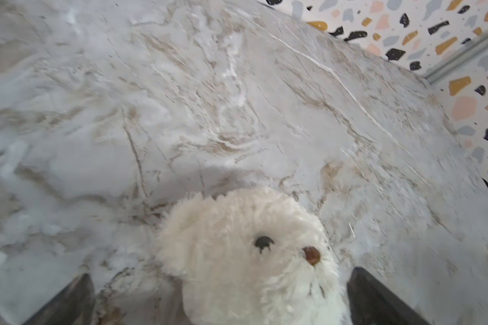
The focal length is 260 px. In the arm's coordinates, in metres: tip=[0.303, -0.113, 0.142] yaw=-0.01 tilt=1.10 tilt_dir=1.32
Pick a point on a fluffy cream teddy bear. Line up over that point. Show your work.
Fluffy cream teddy bear: at (246, 249)
Spot straight below the gripper: (142, 307)
Error right in the image: about 0.041 m
Error up in the image: about 0.026 m
Image right, in the arm's axes = (cos(yaw), sin(yaw)) = (cos(-0.01), sin(-0.01)) = (1.000, -0.010)
Image up, in the arm's axes = (-sin(yaw), cos(yaw)) = (0.010, 1.000)
Move = error right * image right + error up * image up = 0.041 * (1.000, -0.010) + 0.026 * (0.010, 1.000) = (0.041, 0.026) m
Target = tip + move = (0.303, -0.113) + (0.041, 0.026) = (0.344, -0.087) m
Distance to move = sqrt(0.041^2 + 0.026^2) = 0.049 m
Lined up before moving (within 0.02 m)? 0.049 >= 0.02, so no
